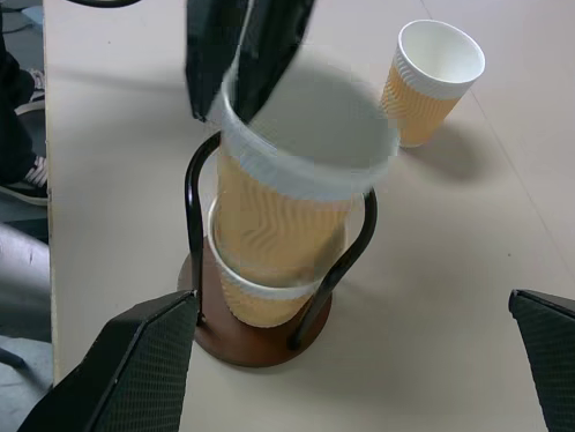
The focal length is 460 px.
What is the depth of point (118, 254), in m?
0.309
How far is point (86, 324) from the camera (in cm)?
28.3
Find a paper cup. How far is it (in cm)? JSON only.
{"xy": [438, 60], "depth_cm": 38.1}
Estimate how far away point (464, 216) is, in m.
0.392
